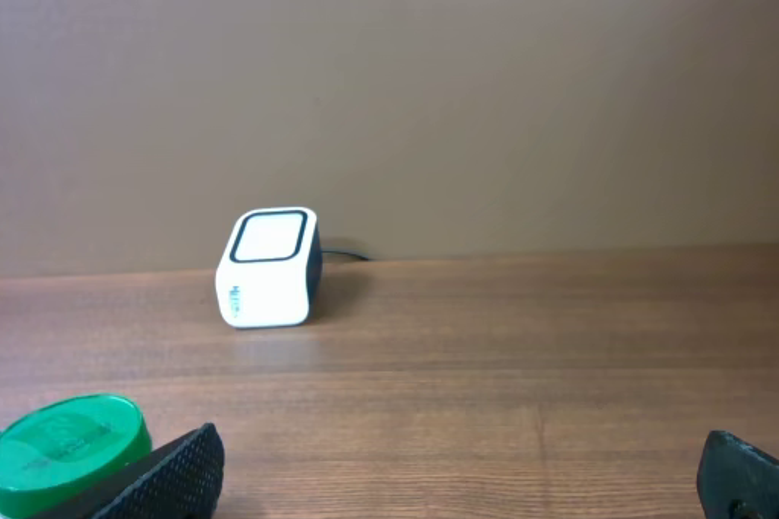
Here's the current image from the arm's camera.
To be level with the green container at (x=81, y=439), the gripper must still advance 5 in.
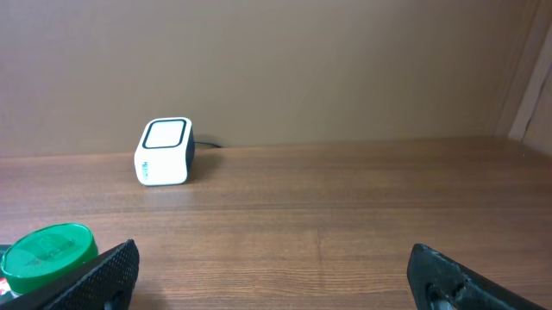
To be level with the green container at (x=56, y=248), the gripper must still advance 5 in.
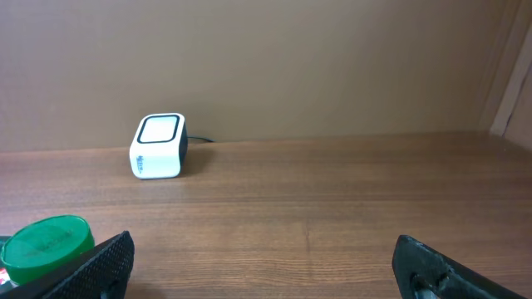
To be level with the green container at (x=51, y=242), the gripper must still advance 5 in.
